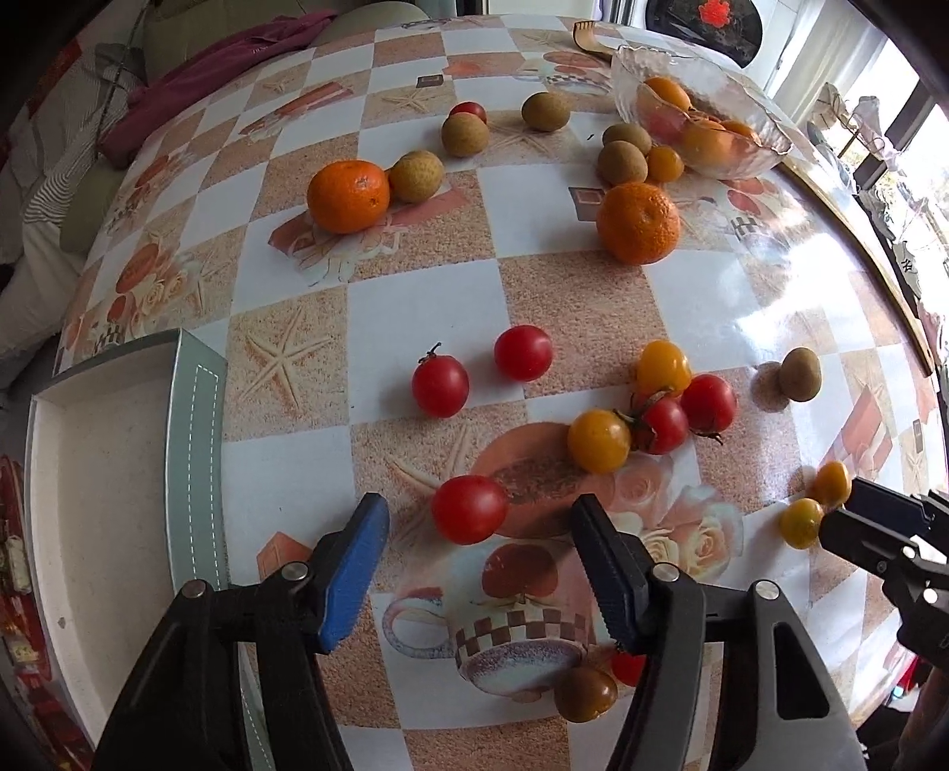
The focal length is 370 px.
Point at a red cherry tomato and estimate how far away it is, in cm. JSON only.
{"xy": [468, 508], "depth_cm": 10.4}
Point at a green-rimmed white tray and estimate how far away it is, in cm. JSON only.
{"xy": [196, 427], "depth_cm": 11.2}
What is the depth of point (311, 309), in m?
0.144
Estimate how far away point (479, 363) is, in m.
0.136
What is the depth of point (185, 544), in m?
0.093
